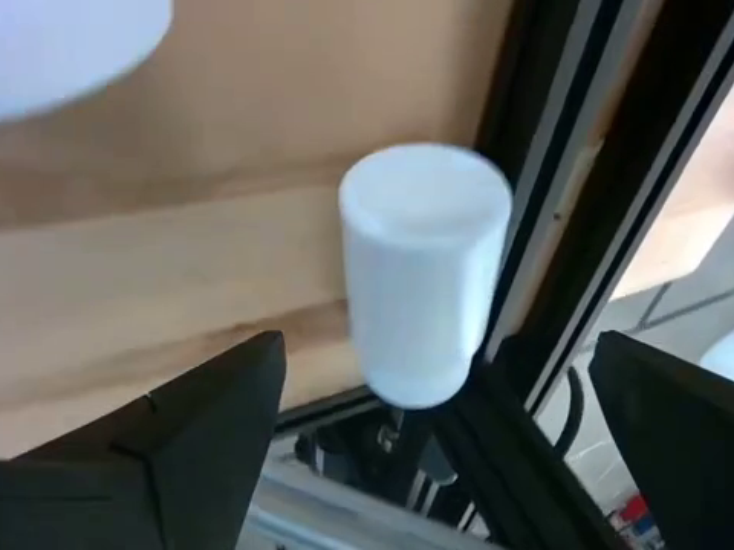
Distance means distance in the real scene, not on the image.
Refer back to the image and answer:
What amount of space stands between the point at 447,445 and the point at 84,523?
0.171 meters

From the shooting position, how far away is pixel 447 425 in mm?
208

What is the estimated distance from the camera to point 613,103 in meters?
0.166

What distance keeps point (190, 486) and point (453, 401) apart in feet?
0.507

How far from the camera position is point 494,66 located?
0.139 m

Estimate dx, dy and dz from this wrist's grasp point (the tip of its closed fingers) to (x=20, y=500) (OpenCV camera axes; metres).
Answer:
(-0.047, 0.000, -0.065)

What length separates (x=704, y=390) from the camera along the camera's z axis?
0.243ft

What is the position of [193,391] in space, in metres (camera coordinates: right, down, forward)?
(-0.026, 0.018, 0.077)

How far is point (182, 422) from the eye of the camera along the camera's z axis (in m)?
0.068

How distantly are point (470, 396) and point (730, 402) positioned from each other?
0.464 ft

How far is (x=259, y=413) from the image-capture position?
0.300 feet

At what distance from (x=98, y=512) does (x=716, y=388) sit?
0.086m

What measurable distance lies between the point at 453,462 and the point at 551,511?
4.1 centimetres

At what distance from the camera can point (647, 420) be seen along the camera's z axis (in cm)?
8.5

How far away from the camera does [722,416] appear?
0.067 metres

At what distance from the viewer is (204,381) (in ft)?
0.267

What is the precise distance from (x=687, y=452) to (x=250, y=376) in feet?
0.238

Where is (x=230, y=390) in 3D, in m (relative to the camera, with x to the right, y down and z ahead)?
(-0.021, 0.018, 0.080)

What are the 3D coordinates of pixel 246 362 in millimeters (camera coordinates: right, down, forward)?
(-21, 15, 89)
